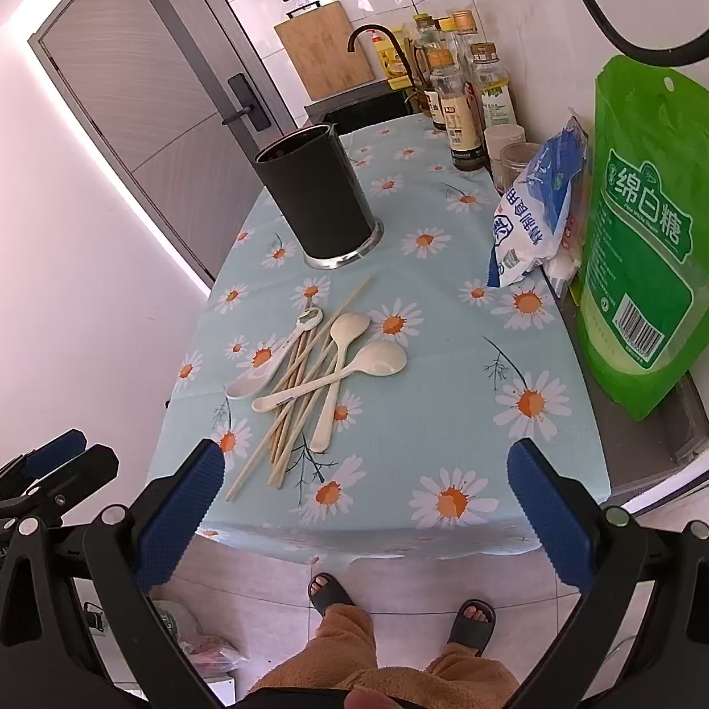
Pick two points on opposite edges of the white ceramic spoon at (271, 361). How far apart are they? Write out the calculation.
Real span ~ 14.0 cm
Edges: (233, 399), (321, 312)
Span in the image = sqrt((321 - 233)**2 + (399 - 312)**2) = 124 px
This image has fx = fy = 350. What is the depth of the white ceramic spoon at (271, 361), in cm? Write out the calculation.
Distance from the camera = focal length * real span / span in the image = 350 * 14.0 / 124 = 39.5 cm
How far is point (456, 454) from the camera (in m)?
0.25
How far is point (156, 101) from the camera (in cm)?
103.8
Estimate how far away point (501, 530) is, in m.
0.22
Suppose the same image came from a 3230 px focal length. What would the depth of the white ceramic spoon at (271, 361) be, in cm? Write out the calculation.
Distance from the camera = focal length * real span / span in the image = 3230 * 14.0 / 124 = 364.7 cm
